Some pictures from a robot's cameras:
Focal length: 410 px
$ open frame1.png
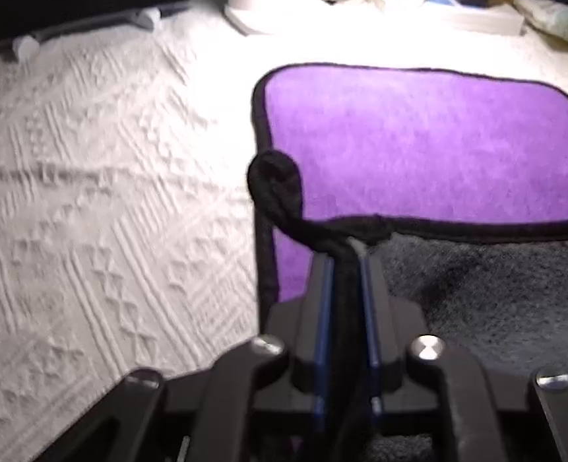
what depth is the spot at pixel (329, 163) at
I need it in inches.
9.2
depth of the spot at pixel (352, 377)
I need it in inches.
4.1
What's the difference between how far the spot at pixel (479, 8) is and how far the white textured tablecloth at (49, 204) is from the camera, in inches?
6.7
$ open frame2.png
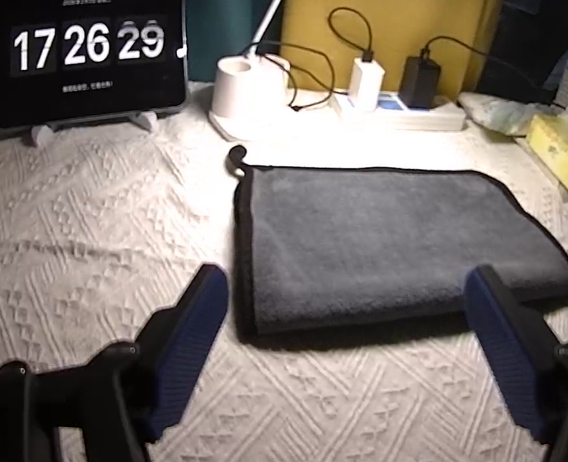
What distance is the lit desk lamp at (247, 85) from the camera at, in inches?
17.3
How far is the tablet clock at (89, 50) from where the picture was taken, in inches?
15.8
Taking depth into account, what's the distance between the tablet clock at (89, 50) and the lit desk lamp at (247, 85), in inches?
7.8
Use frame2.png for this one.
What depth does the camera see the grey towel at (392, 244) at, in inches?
13.1
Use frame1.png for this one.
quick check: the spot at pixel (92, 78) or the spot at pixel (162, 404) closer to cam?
spot at pixel (162, 404)
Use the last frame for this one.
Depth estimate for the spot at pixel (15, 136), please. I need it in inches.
15.7
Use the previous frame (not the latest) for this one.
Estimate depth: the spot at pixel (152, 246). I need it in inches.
7.8
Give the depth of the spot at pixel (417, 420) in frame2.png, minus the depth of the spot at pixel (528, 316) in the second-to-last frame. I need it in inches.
4.1
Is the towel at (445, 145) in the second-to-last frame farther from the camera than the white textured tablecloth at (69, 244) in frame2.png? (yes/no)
No
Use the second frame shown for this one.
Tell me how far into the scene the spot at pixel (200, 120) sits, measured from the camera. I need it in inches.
18.6
